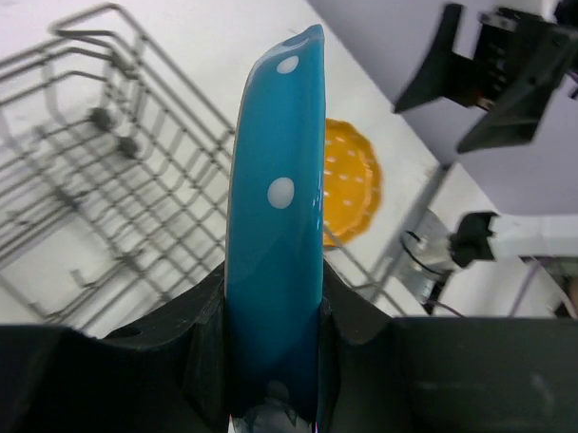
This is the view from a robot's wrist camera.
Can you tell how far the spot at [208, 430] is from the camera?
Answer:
roughly 9 centimetres
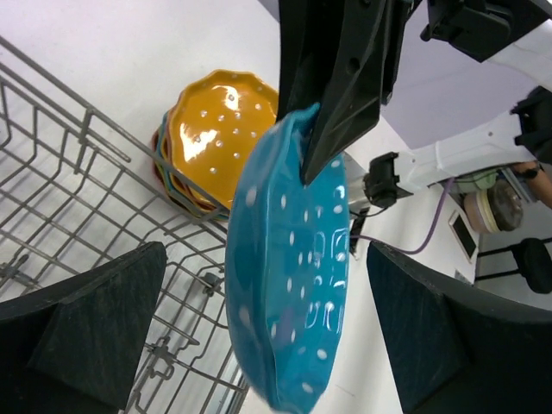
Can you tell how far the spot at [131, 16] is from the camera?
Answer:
roughly 51 centimetres
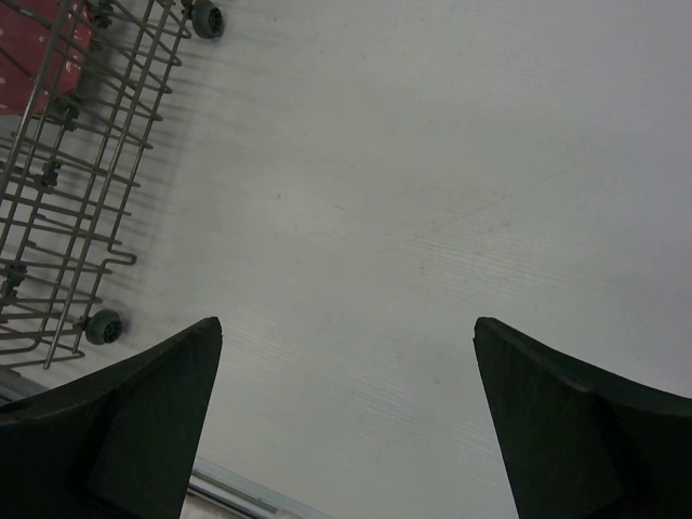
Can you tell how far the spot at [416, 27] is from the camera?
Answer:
roughly 39 centimetres
